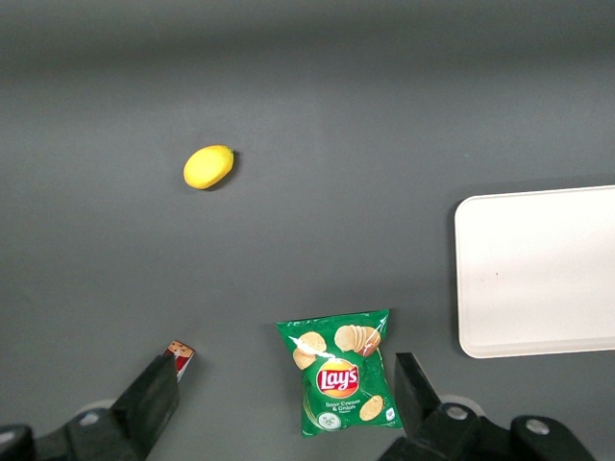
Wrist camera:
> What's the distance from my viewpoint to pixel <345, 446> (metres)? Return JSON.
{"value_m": 0.64}
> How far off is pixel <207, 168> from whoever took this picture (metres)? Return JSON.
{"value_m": 0.54}
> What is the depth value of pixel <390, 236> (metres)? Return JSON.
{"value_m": 0.60}
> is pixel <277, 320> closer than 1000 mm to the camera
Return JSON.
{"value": true}
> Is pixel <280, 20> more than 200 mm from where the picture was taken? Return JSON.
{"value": true}
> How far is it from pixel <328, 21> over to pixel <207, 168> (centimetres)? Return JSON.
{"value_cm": 29}
